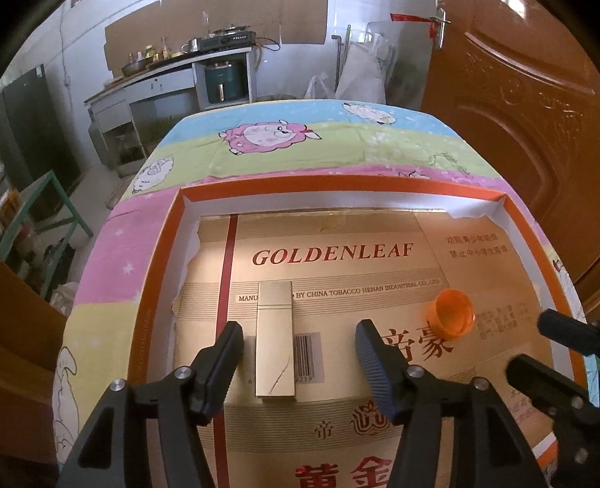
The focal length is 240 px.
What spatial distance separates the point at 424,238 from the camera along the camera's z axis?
0.543 feet

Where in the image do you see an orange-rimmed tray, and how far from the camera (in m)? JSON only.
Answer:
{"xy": [342, 184], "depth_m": 0.168}

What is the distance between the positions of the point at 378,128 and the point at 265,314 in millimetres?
322

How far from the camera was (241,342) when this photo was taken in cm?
10.9

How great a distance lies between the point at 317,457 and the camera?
78 millimetres

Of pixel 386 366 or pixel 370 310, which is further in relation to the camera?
pixel 370 310

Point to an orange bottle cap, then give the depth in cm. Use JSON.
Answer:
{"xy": [452, 312], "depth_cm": 11.7}

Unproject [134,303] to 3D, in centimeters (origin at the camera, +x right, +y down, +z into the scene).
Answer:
(-11.4, 3.8, 13.1)

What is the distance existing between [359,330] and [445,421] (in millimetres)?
77

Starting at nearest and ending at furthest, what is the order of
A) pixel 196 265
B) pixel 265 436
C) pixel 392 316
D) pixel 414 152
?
pixel 265 436
pixel 392 316
pixel 196 265
pixel 414 152

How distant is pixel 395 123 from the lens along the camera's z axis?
1.116 feet

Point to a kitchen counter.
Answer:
(168, 75)

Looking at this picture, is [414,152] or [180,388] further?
[414,152]

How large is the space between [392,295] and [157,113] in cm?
196.9

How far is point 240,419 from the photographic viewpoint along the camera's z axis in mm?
90

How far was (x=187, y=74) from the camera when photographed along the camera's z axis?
102.3 cm

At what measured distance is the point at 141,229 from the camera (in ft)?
0.58

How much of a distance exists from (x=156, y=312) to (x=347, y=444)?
0.12 m

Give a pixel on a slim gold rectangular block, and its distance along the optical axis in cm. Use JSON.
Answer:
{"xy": [275, 342], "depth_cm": 9.7}

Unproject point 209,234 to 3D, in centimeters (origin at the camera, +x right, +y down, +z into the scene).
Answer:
(-6.8, -0.8, 16.9)

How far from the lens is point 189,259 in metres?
0.15

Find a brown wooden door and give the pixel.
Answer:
[516, 110]

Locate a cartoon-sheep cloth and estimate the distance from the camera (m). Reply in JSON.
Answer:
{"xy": [303, 149], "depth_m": 0.258}
